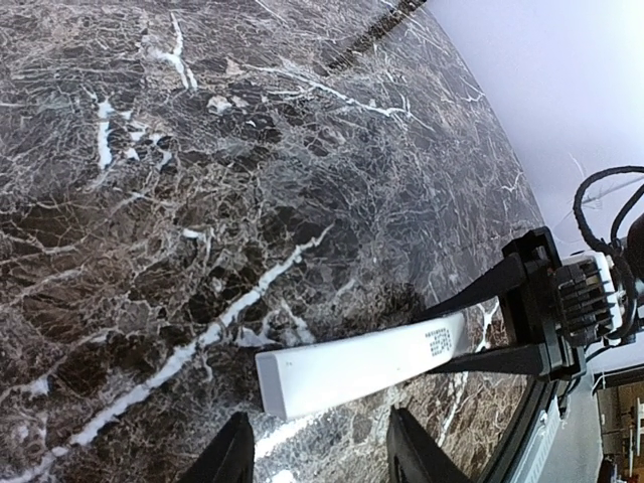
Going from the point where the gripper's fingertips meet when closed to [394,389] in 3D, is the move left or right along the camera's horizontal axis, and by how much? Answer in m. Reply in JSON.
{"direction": "right", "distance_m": 0.048}

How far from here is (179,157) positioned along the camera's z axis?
15.9 cm

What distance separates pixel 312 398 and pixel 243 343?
0.132 ft

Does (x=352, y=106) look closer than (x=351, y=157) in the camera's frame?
No

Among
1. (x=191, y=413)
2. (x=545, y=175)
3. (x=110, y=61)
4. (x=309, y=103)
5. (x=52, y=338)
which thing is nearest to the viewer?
(x=52, y=338)

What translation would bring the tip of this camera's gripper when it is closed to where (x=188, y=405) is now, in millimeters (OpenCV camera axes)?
(-54, 13, 33)

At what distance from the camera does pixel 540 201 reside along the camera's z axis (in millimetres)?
617

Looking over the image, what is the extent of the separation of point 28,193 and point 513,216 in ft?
1.73

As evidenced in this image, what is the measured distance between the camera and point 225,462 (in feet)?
0.21

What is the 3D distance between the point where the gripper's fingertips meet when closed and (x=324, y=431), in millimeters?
79

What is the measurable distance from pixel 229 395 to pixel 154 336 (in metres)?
0.04

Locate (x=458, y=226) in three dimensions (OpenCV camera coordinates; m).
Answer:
(0.139, -0.015, 0.312)

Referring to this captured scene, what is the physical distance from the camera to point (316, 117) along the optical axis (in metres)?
0.23

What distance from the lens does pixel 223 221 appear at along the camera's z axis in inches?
6.45

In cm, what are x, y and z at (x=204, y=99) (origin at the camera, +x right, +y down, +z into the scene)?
(-6.2, -8.2, 17.9)

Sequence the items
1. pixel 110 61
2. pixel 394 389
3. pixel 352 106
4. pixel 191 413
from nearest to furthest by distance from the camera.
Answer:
pixel 191 413 → pixel 110 61 → pixel 394 389 → pixel 352 106

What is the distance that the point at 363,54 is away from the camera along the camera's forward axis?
316mm

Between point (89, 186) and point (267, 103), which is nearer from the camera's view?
point (89, 186)

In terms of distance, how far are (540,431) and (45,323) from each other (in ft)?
1.55

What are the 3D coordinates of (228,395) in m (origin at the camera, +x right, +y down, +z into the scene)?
(-0.037, 0.066, 0.137)

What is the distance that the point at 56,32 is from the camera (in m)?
0.13

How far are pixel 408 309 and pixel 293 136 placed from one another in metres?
0.14

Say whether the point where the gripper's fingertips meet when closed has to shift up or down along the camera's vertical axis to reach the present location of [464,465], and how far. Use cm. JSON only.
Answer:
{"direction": "down", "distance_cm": 12.2}

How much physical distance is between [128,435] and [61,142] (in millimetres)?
128

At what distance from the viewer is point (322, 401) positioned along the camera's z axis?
0.445 feet

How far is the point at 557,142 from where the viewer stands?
56.6 cm

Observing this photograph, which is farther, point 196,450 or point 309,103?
point 309,103
